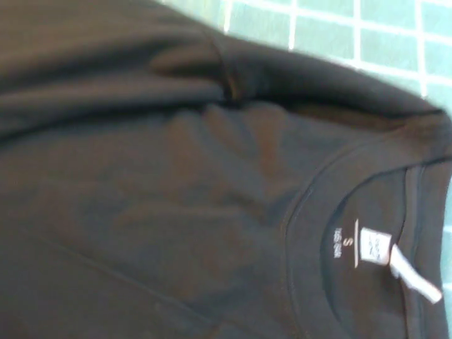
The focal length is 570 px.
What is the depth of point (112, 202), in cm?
34.8
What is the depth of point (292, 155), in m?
0.376
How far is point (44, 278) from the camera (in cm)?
32.5
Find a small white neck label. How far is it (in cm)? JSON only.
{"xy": [375, 246], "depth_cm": 35.3}
